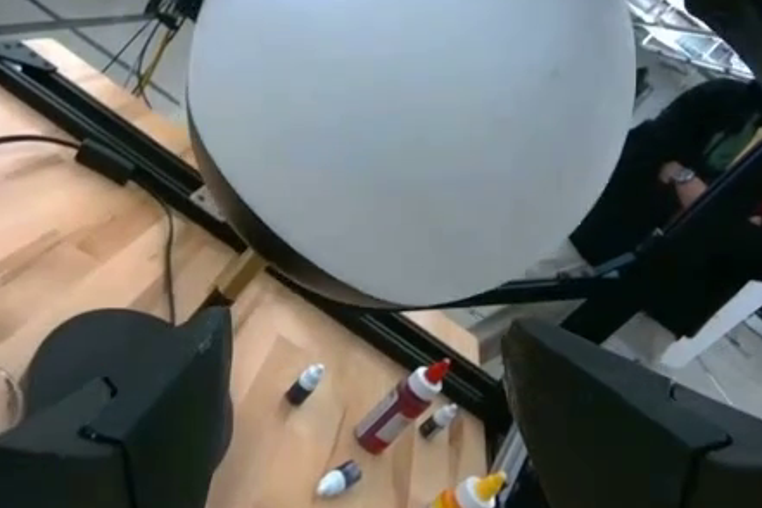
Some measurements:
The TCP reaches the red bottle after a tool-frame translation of 6.2 cm to the right, 25.5 cm down and 32.3 cm forward.
